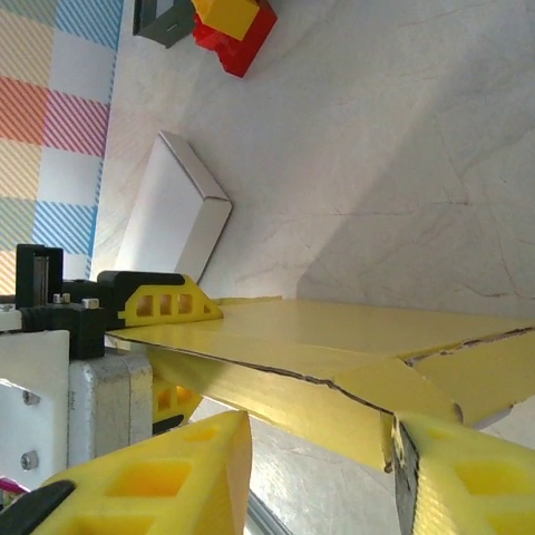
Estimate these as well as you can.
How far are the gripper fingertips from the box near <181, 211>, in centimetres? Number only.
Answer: 37.0
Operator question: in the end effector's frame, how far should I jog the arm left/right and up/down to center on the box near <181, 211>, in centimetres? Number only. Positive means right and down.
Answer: [-13.2, 6.5]
